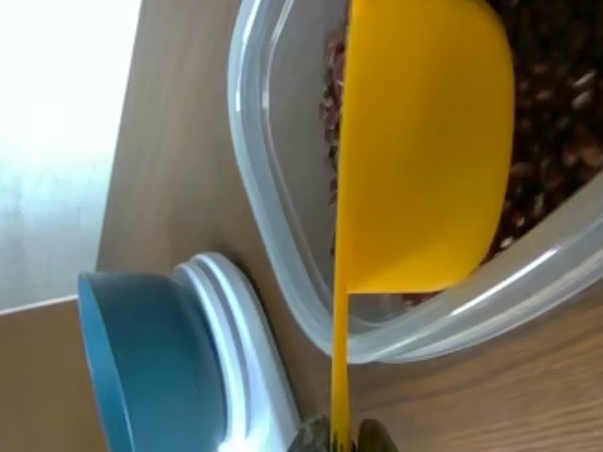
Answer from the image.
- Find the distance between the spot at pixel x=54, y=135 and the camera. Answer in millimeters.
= 727
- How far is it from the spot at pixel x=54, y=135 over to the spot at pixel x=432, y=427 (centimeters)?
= 61.2
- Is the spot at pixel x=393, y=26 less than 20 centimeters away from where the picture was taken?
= Yes
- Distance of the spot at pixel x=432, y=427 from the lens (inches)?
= 10.3
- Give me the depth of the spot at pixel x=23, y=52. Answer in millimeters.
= 587
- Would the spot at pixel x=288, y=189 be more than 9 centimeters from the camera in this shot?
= Yes
